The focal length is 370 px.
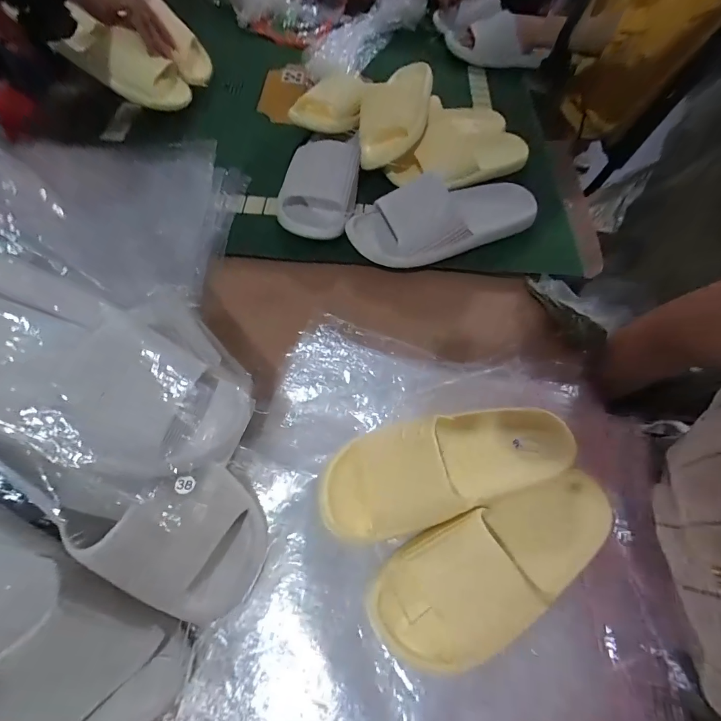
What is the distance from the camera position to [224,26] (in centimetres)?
101.3

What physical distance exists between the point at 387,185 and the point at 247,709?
67.8cm

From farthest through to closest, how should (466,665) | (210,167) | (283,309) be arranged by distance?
(210,167)
(283,309)
(466,665)

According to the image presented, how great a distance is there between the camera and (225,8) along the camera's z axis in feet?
3.120

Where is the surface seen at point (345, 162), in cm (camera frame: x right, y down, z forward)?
(-2.1, -28.3, 53.3)

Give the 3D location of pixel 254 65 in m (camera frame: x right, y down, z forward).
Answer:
(-0.312, -0.868, 1.096)

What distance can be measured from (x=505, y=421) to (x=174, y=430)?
31.8cm

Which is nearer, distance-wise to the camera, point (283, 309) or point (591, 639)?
point (591, 639)

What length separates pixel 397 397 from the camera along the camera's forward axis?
1.435 ft

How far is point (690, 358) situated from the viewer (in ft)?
1.419

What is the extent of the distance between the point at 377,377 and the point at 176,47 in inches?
27.78

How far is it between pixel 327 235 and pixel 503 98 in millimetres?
740

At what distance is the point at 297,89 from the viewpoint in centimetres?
82.8

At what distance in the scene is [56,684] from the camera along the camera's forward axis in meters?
0.269

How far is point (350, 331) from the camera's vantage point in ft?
1.530

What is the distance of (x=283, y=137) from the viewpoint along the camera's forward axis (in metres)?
0.719

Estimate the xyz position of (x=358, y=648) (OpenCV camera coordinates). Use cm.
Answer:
(-0.1, 25.4, 33.0)

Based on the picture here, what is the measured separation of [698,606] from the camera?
0.904 ft

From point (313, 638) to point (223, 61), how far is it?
4.806 feet

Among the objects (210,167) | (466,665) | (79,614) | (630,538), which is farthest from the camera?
(210,167)

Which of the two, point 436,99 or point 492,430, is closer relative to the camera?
point 492,430

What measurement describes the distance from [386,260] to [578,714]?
0.513 meters
